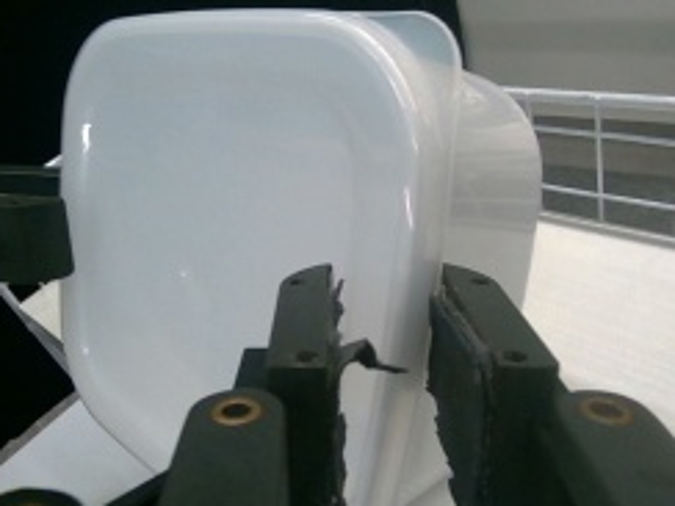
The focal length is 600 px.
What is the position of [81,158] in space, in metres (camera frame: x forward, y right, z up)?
(0.186, -0.079, 0.029)

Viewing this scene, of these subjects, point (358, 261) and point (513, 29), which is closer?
point (358, 261)

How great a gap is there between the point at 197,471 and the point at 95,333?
0.504ft

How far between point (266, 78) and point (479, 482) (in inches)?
3.63

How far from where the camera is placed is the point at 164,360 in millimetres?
181

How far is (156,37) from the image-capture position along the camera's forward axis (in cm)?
15.8

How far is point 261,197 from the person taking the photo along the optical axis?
14.5 centimetres

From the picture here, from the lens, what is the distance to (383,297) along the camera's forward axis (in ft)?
0.345

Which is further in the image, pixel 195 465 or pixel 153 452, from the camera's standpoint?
pixel 153 452

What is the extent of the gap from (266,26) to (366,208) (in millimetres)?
46

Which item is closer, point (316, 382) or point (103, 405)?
point (316, 382)

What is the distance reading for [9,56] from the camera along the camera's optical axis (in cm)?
104.5

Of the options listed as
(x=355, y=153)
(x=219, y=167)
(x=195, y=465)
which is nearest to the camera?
(x=195, y=465)

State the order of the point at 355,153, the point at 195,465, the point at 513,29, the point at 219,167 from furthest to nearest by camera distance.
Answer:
the point at 513,29
the point at 219,167
the point at 355,153
the point at 195,465

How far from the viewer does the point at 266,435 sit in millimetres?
64

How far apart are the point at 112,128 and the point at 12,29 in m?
1.048

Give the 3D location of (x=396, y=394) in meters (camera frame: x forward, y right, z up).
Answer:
(0.110, 0.011, -0.026)

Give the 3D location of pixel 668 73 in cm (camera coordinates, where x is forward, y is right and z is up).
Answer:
(153.2, 83.1, 45.1)

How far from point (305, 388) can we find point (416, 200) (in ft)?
0.128

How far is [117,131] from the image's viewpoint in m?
0.176

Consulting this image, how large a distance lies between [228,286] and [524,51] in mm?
1783

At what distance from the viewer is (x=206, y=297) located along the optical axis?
16.9 cm

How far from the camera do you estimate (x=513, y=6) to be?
1.698 m
